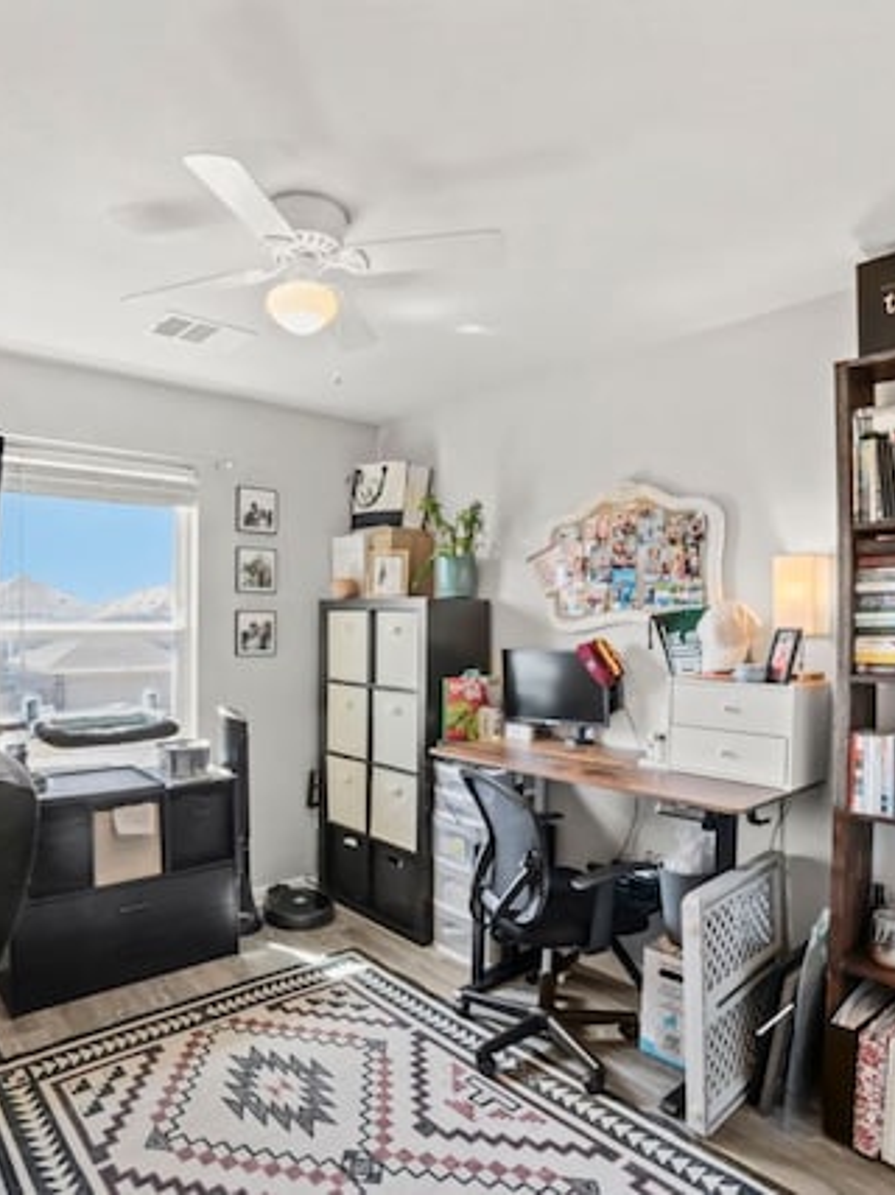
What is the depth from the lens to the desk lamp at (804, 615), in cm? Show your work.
Edge pixels: (801, 552), (801, 672)
Real span across the view ≈ 38.6 cm
Span in pixels = 672 - 552 = 120 px
Focal length ≈ 820 px
Depth = focal length × real span / span in pixels = 820 × 38.6 / 120 = 263.8 cm
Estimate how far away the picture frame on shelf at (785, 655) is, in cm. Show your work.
Edge pixels: (789, 627), (779, 683)
Real span across the view ≈ 18.2 cm
Span in pixels = √((789 - 779)² + (683 - 627)²) = 57 px
Depth = focal length × real span / span in pixels = 820 × 18.2 / 57 = 261.8 cm
